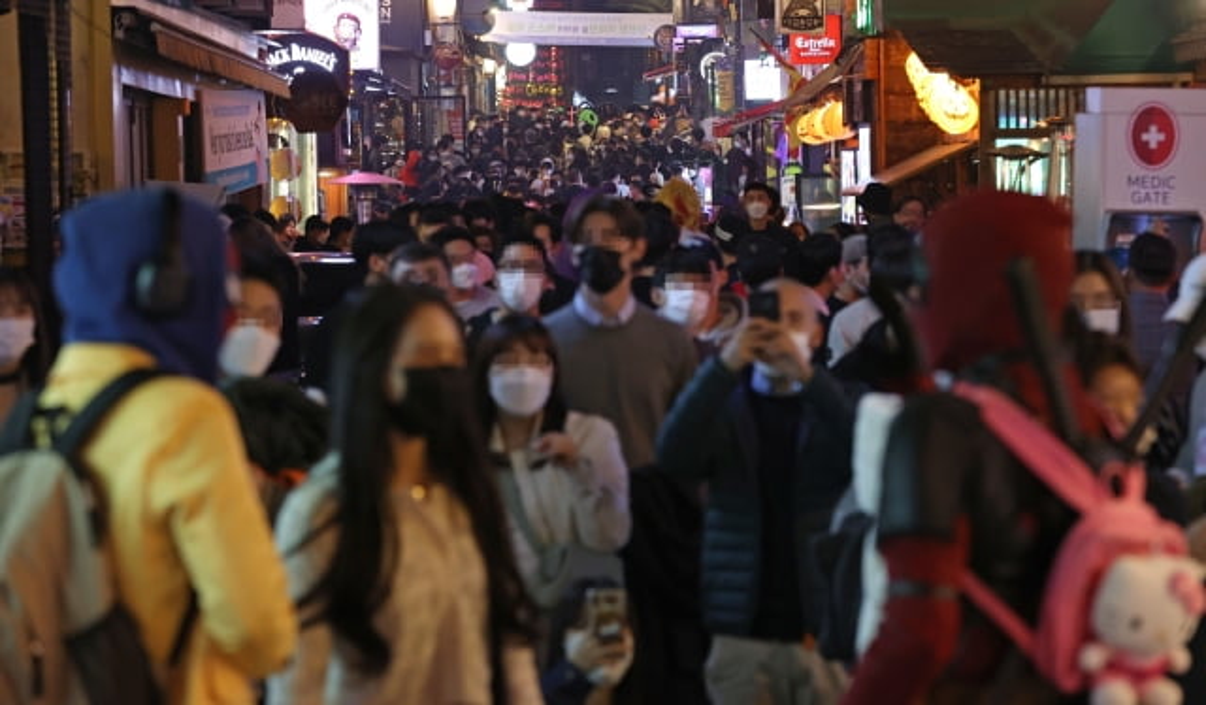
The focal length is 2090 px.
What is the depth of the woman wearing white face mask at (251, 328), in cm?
611.3
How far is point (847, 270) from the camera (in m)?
10.45
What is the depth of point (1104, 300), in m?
6.77
